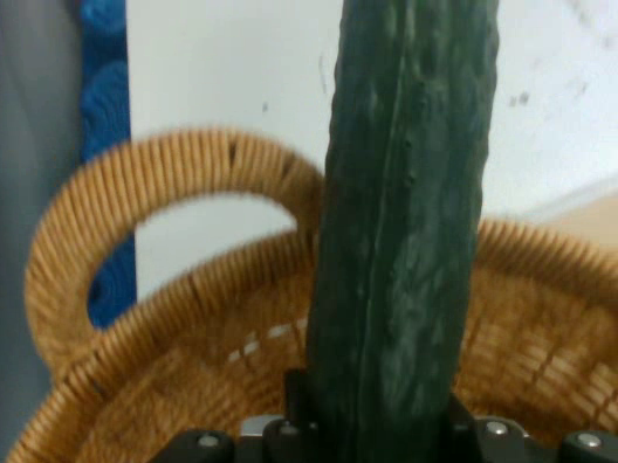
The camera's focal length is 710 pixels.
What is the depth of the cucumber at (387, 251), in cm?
14.0
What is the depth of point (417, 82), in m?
0.128
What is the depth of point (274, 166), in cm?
20.2
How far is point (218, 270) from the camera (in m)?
0.229
